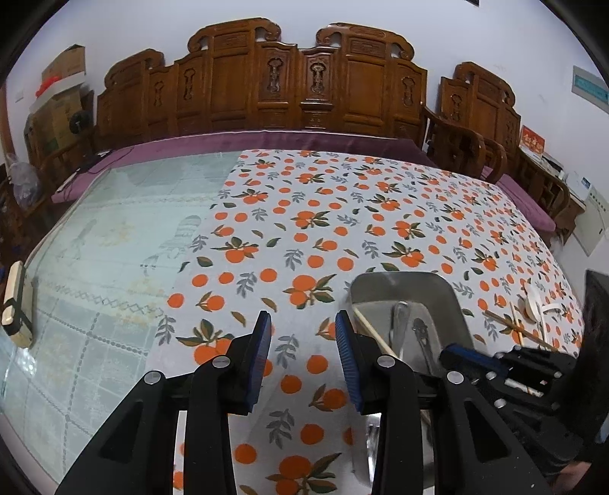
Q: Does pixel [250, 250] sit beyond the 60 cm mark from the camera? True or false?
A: False.
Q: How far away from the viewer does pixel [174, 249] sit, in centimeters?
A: Pixel [174, 249] sits about 31.5 cm away.
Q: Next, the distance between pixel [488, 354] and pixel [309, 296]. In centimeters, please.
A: Best guess: 25.0 cm.
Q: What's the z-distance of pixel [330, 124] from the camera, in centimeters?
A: About 105.4 cm from the camera.
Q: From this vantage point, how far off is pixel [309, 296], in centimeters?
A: It's 27.0 cm away.
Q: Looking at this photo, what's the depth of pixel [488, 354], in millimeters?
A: It's about 211 mm away.
